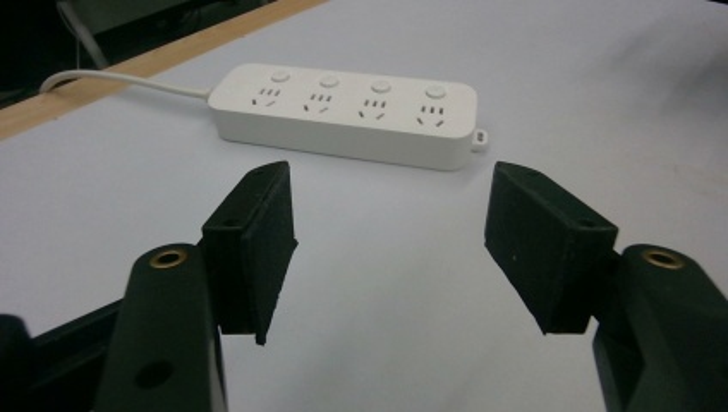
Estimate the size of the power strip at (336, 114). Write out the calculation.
True size ≈ 20.1 cm
Endpoints: (208, 102), (474, 128)
Size in pixels = √((474 - 208)² + (128 - 102)²) = 267 px
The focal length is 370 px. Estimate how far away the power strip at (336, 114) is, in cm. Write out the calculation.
Depth = focal length × true size / size in pixels = 370 × 20.1 / 267 = 27.9 cm
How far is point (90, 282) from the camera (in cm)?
22.5
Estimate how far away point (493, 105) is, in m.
0.322
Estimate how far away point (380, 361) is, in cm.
18.8
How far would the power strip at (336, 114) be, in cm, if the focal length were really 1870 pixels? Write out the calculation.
Depth = focal length × true size / size in pixels = 1870 × 20.1 / 267 = 140.8 cm
